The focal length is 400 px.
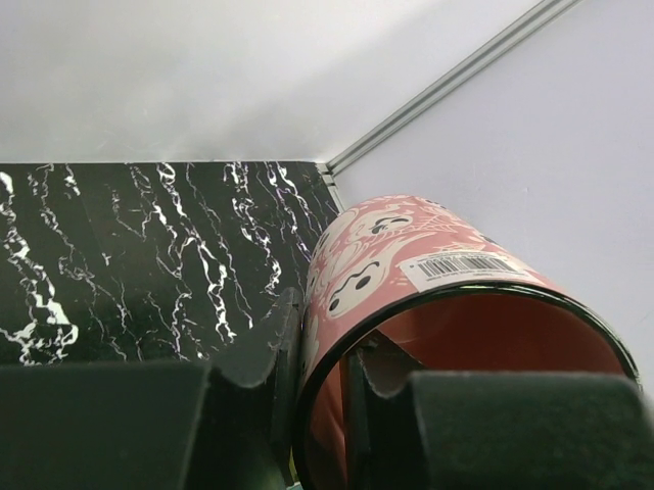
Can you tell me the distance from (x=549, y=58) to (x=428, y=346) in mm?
731

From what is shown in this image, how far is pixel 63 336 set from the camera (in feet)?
1.342

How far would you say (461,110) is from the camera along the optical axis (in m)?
0.787

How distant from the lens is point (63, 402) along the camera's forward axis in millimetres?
32

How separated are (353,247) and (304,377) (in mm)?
44

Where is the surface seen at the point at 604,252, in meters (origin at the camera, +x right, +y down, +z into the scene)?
(0.491, 0.007, 0.702)

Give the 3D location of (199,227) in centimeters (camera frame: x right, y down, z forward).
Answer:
(-19.1, -3.2, 59.2)

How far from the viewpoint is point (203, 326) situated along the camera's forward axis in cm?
52.9

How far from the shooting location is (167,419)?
1.26 inches

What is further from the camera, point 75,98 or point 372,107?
point 372,107

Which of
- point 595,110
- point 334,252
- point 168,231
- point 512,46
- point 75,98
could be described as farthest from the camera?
point 512,46

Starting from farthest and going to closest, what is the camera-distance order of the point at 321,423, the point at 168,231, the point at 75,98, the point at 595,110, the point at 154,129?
the point at 595,110 > the point at 168,231 > the point at 154,129 > the point at 75,98 > the point at 321,423

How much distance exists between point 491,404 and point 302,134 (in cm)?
74.2

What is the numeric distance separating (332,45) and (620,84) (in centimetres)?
48.7

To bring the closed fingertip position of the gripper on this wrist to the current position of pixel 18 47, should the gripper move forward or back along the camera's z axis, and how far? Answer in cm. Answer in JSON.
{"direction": "forward", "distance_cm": 17.0}

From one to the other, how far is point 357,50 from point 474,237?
508 mm

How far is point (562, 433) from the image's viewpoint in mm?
31

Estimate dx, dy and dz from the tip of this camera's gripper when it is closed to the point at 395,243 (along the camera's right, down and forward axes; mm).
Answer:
(21, -21, -37)

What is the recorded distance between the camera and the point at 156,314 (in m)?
0.489

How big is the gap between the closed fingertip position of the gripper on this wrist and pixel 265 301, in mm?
487

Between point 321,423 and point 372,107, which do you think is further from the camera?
point 372,107

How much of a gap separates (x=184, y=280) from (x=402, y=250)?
48.3 centimetres

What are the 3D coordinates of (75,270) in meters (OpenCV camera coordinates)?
(-0.284, 0.024, 0.443)

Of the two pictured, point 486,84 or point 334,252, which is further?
point 486,84

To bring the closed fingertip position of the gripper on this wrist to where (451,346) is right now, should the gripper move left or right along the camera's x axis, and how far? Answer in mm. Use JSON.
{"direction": "right", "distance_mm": 50}

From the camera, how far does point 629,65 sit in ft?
2.061

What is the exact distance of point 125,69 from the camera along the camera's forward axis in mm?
391
